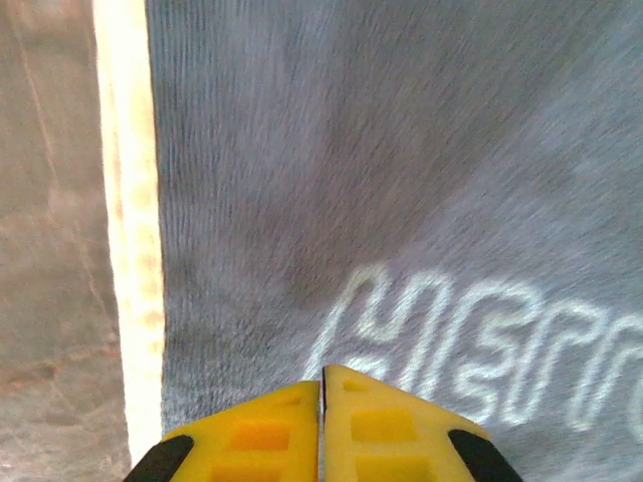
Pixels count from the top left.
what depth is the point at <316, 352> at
about 112 millimetres
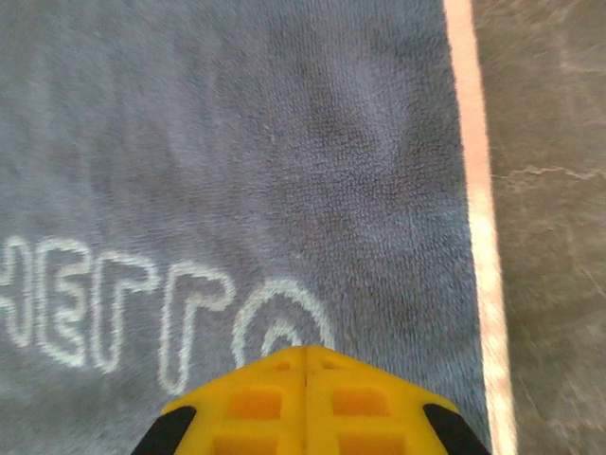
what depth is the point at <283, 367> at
about 81 millimetres
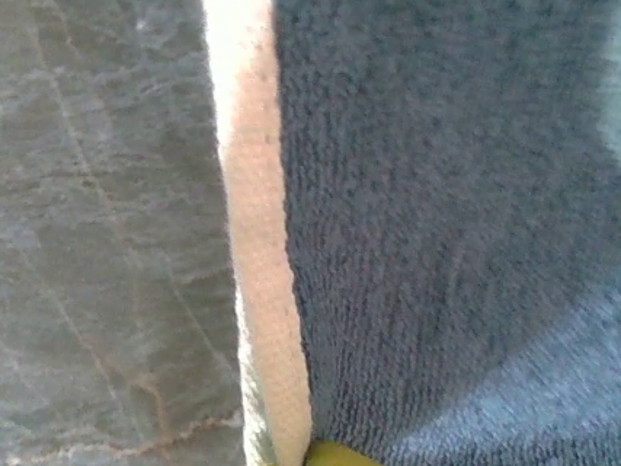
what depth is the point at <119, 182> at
about 80 millimetres
